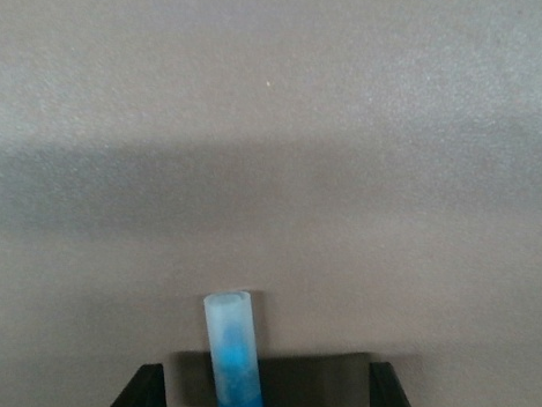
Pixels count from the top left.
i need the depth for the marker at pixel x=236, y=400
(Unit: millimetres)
146 mm
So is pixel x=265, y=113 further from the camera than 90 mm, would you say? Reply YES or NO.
YES
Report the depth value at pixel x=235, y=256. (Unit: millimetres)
152 mm
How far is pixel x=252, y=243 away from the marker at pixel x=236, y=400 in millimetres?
52 mm
